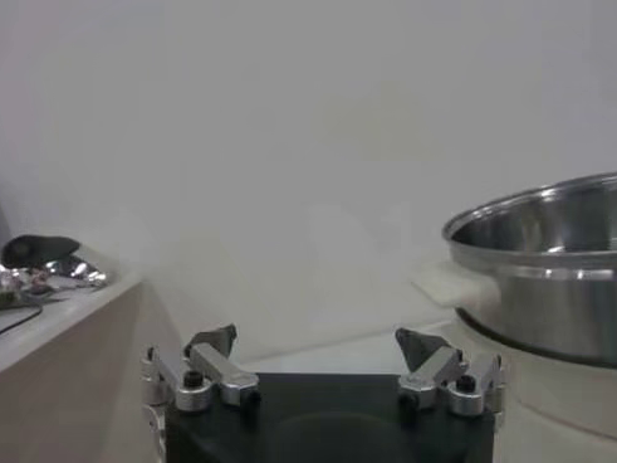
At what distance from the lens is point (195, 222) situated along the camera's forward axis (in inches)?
26.67

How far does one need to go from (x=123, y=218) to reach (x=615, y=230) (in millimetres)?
676

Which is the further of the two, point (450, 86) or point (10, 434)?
point (10, 434)

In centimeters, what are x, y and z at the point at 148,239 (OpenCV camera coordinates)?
(-26.6, 1.4, 68.4)

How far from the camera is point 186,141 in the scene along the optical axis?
2.151 feet

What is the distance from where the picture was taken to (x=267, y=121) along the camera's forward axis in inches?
25.52

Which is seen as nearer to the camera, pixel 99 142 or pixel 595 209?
pixel 595 209

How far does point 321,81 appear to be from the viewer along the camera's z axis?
2.089 feet

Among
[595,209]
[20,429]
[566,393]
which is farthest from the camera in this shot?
[20,429]

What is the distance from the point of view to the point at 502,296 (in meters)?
0.301

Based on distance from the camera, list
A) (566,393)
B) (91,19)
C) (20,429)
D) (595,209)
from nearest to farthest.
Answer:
(566,393), (595,209), (91,19), (20,429)

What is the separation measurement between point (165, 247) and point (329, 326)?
308 mm

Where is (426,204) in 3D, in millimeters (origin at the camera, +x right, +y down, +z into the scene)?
(189, -43, 665)

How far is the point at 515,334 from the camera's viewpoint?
0.986 feet

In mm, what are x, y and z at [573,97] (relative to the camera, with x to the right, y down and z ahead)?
(403, -203, 630)

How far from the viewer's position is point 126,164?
664 mm

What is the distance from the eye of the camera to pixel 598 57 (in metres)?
0.618

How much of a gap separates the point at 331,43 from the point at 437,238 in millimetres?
348

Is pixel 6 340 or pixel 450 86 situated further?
pixel 450 86

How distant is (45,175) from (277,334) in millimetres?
466

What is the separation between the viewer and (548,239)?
44.9 cm

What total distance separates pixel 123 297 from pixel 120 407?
20.9 cm

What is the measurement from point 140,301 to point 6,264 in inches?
8.13
